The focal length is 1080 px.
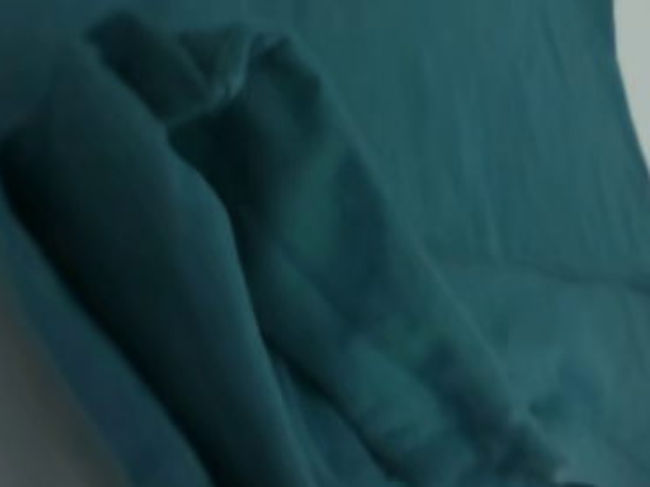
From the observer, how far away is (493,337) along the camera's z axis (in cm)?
42.2

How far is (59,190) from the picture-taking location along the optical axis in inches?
10.03

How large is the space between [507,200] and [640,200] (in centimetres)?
16.6

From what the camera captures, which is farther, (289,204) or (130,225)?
(289,204)

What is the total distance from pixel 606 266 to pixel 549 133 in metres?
0.072

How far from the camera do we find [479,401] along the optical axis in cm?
37.8

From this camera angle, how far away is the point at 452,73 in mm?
475

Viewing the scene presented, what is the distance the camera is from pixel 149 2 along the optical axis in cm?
31.5

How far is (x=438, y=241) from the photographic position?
0.413 m

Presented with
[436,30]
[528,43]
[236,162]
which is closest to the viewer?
[236,162]

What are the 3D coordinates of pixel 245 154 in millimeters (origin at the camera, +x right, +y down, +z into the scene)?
(-24, -26, 320)

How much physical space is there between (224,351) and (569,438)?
22.8 centimetres

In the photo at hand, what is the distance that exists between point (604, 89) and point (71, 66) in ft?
1.410

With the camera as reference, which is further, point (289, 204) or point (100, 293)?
point (289, 204)

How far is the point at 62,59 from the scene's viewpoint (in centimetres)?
26.9

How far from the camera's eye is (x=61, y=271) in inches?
10.02

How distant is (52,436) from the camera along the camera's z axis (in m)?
0.237

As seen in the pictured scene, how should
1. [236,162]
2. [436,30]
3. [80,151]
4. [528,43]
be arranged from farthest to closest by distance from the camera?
[528,43] → [436,30] → [236,162] → [80,151]

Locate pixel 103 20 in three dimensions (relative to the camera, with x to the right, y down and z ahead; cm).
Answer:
(-6.0, -6.1, 29.2)

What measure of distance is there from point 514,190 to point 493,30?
9.0 cm

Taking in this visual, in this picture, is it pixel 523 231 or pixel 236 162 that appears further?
pixel 523 231

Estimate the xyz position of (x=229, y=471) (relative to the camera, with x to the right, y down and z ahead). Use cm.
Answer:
(-2.3, 5.6, 26.3)

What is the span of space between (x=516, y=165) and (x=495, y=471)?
0.159m
